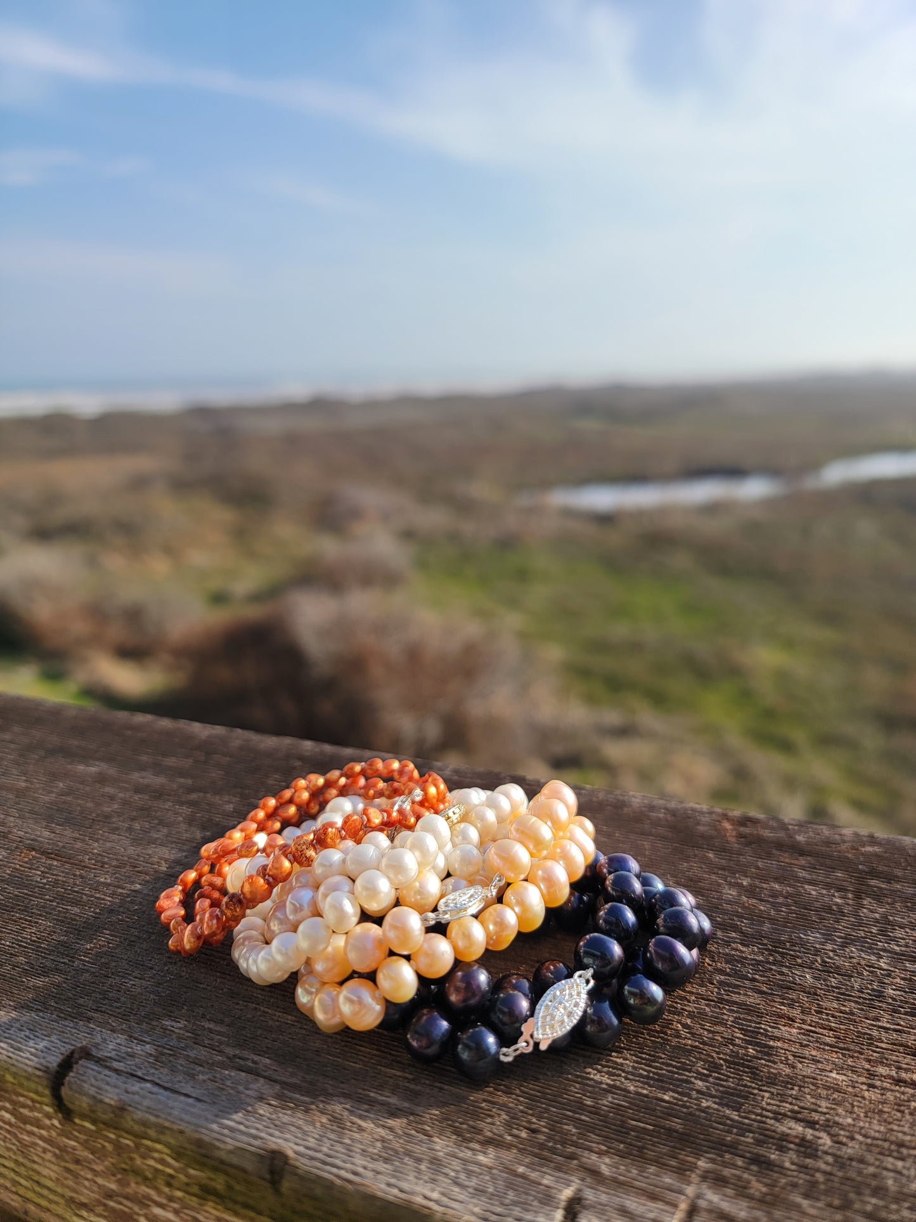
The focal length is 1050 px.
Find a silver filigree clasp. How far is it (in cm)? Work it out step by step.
Location: (553, 1014)
Edges: (509, 1059), (593, 973)
Apparent size = sqrt((593 - 509)^2 + (1059 - 973)^2) = 120 px
True size: about 1.8 cm
Distance from the camera = focal length * true size / apparent size = 1050 * 1.8 / 120 = 15.8 cm
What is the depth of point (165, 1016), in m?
0.163
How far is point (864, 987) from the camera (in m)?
0.167
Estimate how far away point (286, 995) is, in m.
0.169
